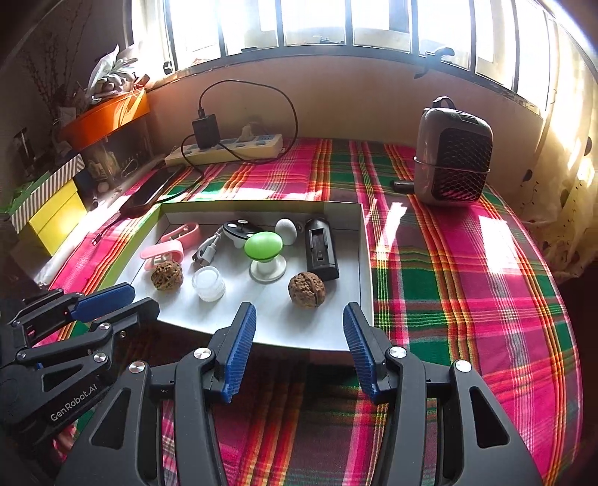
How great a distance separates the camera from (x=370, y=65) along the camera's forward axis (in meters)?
0.33

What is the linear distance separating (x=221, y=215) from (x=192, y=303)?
0.11 metres

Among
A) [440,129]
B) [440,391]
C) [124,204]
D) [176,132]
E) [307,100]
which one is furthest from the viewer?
[176,132]

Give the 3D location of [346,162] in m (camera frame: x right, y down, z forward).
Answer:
(0.085, -0.154, 0.373)

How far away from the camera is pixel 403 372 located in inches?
2.58

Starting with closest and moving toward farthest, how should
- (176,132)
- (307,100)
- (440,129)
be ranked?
(440,129)
(307,100)
(176,132)

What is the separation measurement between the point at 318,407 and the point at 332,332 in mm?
58

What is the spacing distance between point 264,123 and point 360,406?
0.53 m

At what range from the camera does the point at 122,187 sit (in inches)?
16.65

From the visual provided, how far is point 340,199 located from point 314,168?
0.11 meters

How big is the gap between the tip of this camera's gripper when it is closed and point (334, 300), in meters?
0.06

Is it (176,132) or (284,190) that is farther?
(176,132)

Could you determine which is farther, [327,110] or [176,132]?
[176,132]

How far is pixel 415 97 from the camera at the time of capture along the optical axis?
0.35m

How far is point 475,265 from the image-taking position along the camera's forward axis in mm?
197

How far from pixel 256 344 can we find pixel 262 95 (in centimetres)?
49.6

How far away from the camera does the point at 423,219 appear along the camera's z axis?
0.26 meters

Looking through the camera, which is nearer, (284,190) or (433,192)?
(433,192)

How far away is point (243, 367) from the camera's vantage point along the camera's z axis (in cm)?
8.7

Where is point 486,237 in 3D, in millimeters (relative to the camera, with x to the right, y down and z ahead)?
(247, -17, 225)

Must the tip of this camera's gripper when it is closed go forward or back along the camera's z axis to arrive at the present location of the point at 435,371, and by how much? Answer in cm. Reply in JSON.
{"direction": "back", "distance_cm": 6.1}

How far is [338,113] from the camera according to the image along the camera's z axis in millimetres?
425

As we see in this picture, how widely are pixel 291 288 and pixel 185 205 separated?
17.0 centimetres

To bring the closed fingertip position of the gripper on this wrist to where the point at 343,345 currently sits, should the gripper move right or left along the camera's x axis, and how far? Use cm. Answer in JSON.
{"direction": "right", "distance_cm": 3.3}

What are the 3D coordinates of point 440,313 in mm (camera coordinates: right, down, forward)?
(122, 54, 165)

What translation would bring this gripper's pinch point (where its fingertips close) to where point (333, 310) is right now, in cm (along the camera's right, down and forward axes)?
(2.8, 1.1, 4.8)

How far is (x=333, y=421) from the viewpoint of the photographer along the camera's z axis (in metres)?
0.12
